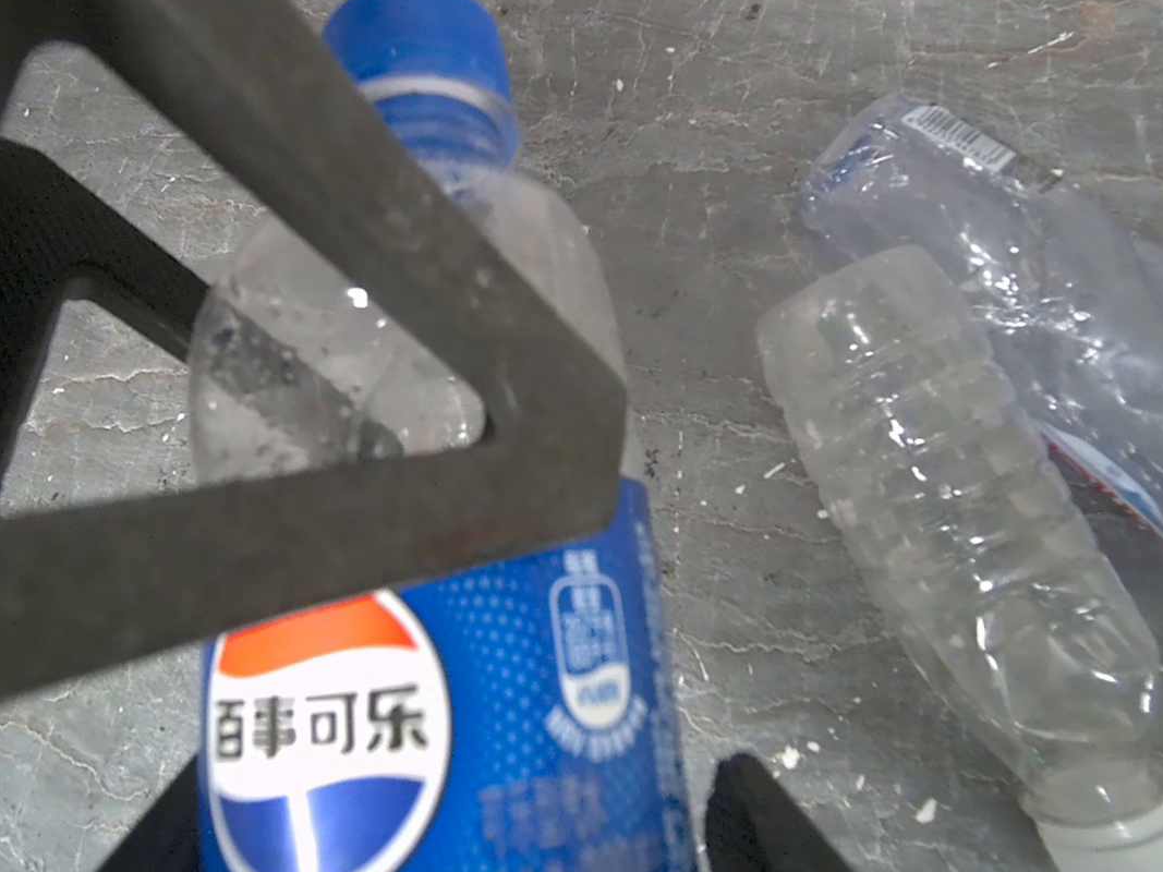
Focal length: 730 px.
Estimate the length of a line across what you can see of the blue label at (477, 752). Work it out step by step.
Real span ~ 4.8 cm
Edges: (204, 792), (677, 723)
Span in the image = sqrt((677 - 204)**2 + (792 - 723)**2) = 478 px
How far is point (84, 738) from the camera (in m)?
0.262
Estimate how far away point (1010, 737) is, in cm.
17.6
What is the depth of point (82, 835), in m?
0.250
